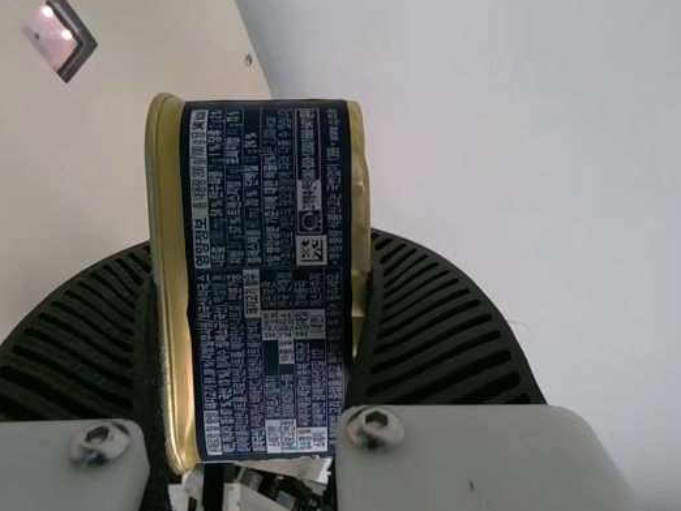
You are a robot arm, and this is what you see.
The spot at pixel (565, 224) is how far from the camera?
approx. 0.79m

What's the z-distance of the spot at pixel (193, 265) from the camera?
approx. 0.11m

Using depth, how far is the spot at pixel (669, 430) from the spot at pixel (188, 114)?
approx. 1.34m

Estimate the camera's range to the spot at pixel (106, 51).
approx. 0.50m

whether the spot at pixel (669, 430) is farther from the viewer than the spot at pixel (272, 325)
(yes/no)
yes

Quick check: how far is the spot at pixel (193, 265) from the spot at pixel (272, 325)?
approx. 0.02m

